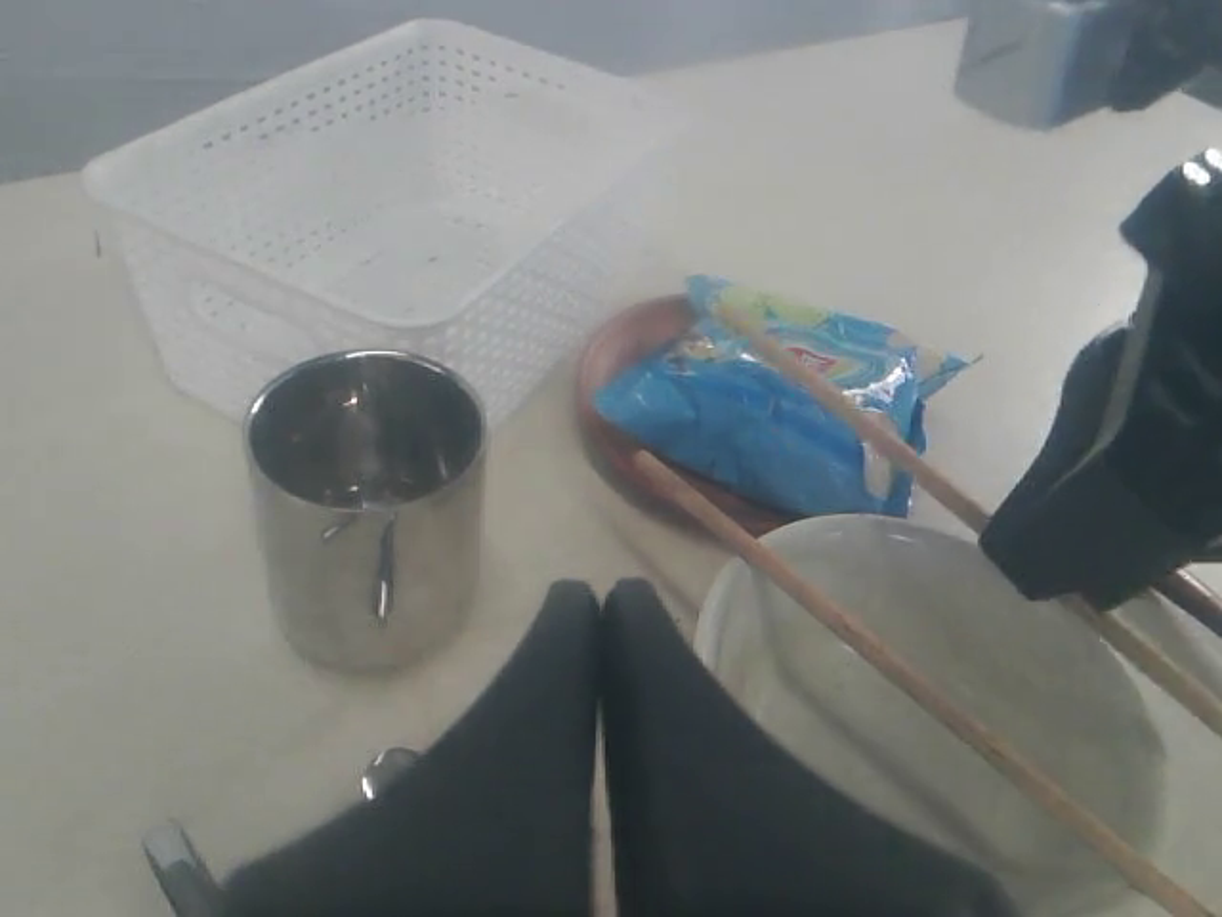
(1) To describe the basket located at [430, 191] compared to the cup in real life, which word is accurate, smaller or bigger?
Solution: Bigger.
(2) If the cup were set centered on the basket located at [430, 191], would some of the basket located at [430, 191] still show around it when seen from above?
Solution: Yes.
